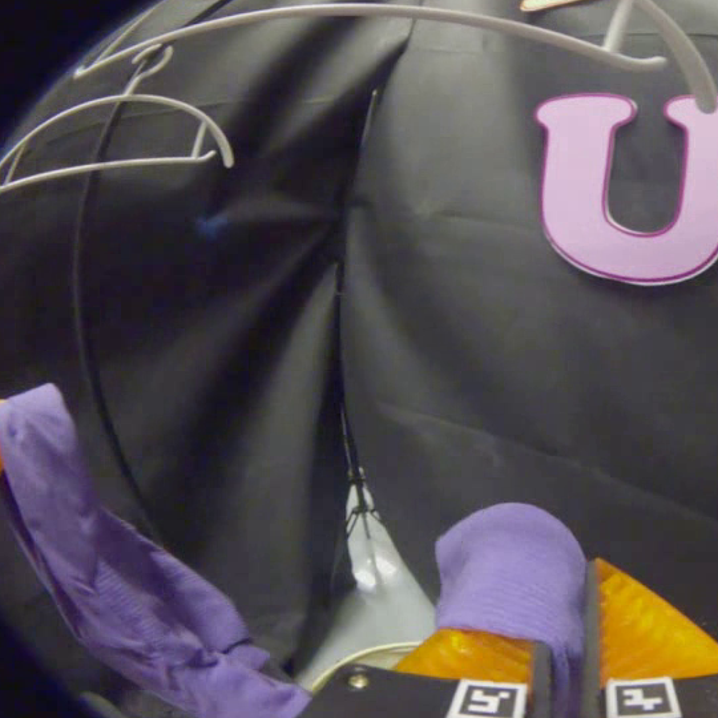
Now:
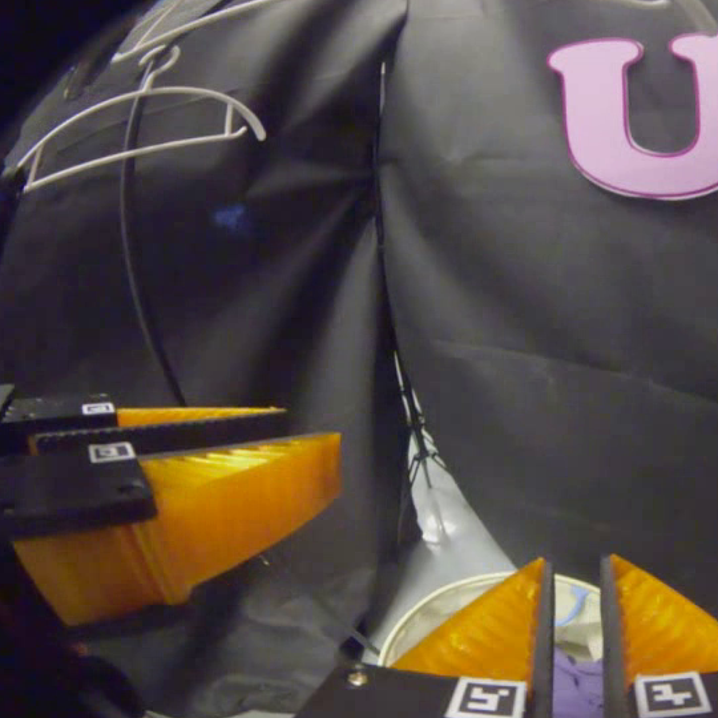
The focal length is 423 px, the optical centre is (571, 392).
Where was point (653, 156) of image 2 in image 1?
[627, 234]
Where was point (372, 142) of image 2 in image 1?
[346, 181]
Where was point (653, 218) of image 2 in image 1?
[618, 302]
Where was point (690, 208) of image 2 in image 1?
[659, 294]
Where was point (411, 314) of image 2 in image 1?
[361, 369]
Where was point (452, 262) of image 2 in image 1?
[407, 322]
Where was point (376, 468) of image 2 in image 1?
[314, 515]
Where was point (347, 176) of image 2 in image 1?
[315, 215]
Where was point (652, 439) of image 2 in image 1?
[593, 526]
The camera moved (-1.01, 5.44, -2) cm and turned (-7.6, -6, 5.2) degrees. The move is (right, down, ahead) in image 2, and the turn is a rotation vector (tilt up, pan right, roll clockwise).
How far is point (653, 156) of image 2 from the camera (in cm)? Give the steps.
Match in image 1: (627, 234)
Lens distortion: too large to triangulate
Estimated depth ≈ 44.6 cm
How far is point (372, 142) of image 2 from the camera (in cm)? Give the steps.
Match in image 1: (346, 181)
Lens distortion: too large to triangulate
Estimated depth ≈ 57.3 cm
